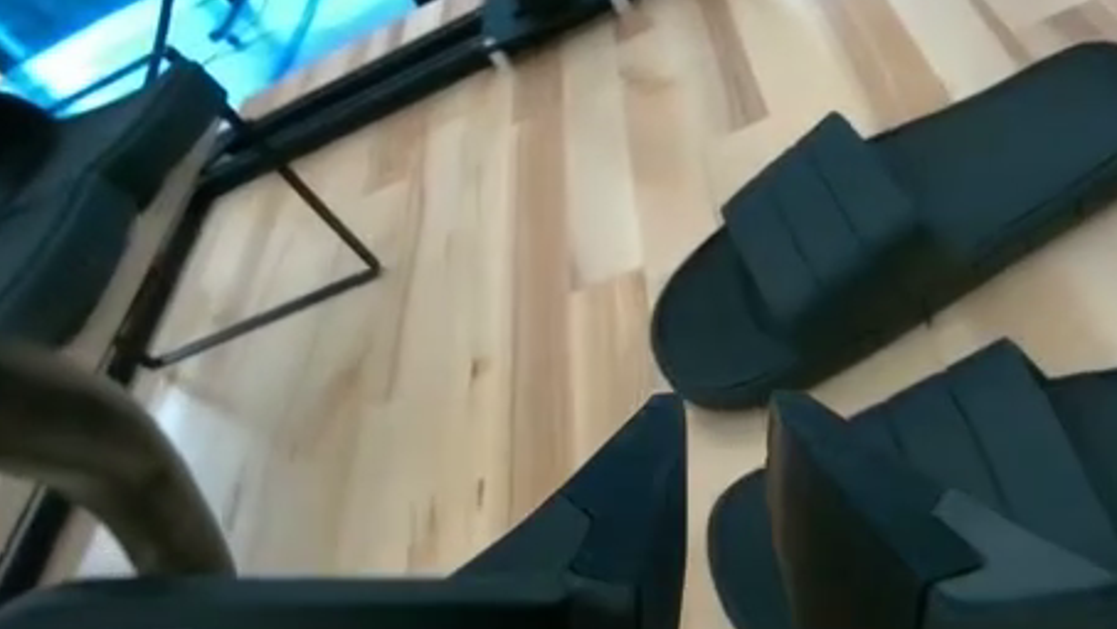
I'd like to know the width of the strap at (819, 215). Measure in meters. Return JSON.
=> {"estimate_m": 0.067}
How far apart, point to point, are the strap at (819, 215) and the black slide at (876, 223)? Measure in meters. Return JSON.
=> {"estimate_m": 0.025}
Depth estimate for the black slide at (876, 223), please. Measure in meters. Return JSON.
=> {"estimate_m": 0.298}
what depth is the strap at (819, 215) at
Measure in meters. Return JSON.
=> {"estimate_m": 0.314}
